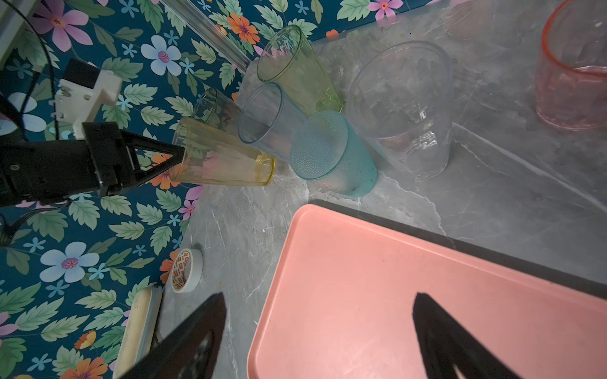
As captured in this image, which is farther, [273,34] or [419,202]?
[273,34]

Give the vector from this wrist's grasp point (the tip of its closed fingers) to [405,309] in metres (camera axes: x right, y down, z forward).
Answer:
(0.101, 0.084, 0.147)

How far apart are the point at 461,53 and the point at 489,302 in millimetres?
290

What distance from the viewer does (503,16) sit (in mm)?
274

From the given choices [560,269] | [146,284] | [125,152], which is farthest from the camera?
[146,284]

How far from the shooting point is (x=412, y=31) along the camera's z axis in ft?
1.143

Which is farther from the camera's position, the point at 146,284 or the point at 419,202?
the point at 146,284

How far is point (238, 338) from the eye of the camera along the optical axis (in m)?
0.372

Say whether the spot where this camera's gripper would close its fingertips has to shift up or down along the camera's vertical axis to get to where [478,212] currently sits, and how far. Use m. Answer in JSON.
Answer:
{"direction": "up", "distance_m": 0.020}

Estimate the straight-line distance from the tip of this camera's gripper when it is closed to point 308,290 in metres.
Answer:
0.243

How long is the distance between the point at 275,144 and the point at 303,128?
0.043 meters

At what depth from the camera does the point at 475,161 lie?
0.247 meters

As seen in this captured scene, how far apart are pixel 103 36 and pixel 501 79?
29.57 inches

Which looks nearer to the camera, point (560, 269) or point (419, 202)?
point (560, 269)

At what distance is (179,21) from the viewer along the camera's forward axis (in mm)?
570

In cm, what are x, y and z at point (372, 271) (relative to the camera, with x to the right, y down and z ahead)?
(7.1, 10.6, 27.3)

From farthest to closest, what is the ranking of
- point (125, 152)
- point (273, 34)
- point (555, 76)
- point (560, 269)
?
1. point (273, 34)
2. point (125, 152)
3. point (560, 269)
4. point (555, 76)

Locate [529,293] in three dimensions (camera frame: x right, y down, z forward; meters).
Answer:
(0.191, 0.094, 0.191)

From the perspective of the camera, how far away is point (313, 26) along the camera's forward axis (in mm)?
491

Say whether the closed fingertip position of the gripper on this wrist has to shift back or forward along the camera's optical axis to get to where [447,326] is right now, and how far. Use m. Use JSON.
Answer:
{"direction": "back", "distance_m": 0.017}

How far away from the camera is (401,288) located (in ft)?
0.818

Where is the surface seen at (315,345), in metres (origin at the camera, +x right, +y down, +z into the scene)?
(-0.002, 0.206, 0.288)

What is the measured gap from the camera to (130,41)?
19.89 inches

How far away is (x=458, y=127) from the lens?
0.266 meters

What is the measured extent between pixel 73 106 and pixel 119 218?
40.6cm

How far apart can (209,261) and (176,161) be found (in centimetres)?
26.9

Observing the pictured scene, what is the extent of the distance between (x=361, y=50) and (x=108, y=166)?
16.42 inches
